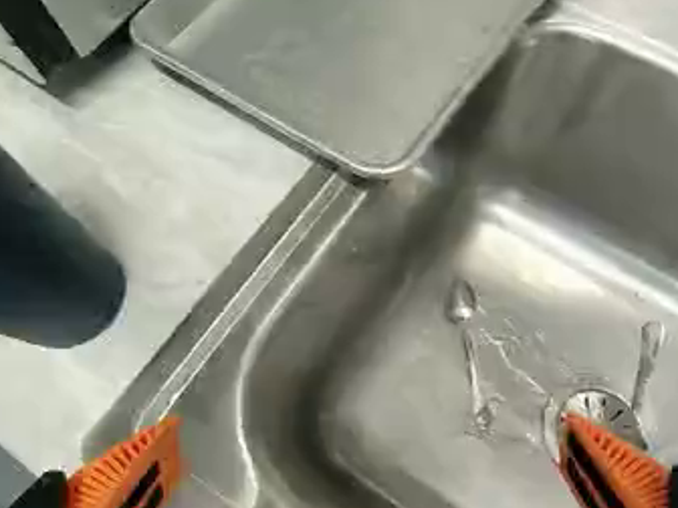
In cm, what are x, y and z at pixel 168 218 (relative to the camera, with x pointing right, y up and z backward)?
(-11.4, 2.2, -33.5)

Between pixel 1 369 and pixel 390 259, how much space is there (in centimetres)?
29.1

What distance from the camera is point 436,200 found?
44.1 centimetres

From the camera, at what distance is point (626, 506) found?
0.12 metres

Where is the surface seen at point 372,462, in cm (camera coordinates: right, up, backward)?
(3.2, -20.2, -44.0)

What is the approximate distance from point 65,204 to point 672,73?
445 mm

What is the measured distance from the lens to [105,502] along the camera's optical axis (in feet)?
0.41

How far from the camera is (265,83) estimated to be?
14.47 inches

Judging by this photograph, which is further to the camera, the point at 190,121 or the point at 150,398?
the point at 190,121

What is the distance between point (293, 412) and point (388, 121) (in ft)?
0.79

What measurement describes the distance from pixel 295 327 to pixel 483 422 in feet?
0.83

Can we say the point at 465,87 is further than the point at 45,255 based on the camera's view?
Yes

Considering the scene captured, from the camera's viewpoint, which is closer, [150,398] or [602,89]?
[150,398]

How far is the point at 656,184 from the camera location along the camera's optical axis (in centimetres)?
41.6

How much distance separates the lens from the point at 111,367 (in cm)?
29.6

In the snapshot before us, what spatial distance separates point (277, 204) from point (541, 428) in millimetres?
335

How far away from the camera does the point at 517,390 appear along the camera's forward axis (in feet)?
1.51

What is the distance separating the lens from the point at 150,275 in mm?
318

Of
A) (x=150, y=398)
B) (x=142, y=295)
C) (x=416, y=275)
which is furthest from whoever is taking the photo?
(x=416, y=275)

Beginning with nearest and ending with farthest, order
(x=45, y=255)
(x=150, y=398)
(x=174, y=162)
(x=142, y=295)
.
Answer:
(x=45, y=255) < (x=150, y=398) < (x=142, y=295) < (x=174, y=162)

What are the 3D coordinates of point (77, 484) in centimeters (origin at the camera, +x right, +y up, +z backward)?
(-7.4, -6.5, -13.2)

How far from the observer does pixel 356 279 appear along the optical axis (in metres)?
0.37

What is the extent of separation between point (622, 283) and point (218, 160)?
410 mm
